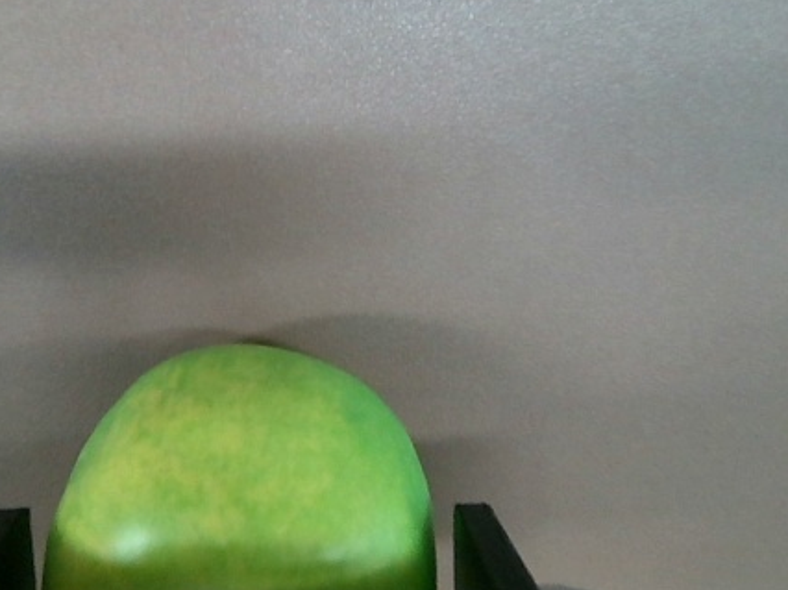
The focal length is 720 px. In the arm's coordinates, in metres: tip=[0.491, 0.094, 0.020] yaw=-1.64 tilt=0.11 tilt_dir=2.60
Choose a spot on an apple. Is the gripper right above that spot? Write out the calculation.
Apple: pixel (239, 553)
Where the gripper would land: (243, 520)
Error right in the picture ≈ 0.005 m
Error up in the picture ≈ 0.021 m, ignoring height (the point only appears below the landing spot because of the viewpoint)
Picture right, in the arm's axes = (cos(yaw), sin(yaw)) = (cos(-1.64), sin(-1.64)) = (-0.069, -0.998)
Picture up, in the arm's axes = (-sin(yaw), cos(yaw)) = (0.998, -0.069)
Move = error right × picture right + error up × picture up = 0.005 × (-0.069, -0.998) + 0.021 × (0.998, -0.069) = (0.021, -0.006) m
Goal = tip + move = (0.491, 0.094) + (0.021, -0.006) = (0.512, 0.088) m
Length of the move = √(0.021² + (-0.006)²) = 0.022 m
Lined up (within 0.02 m)? 0.022 ≥ 0.02, so no
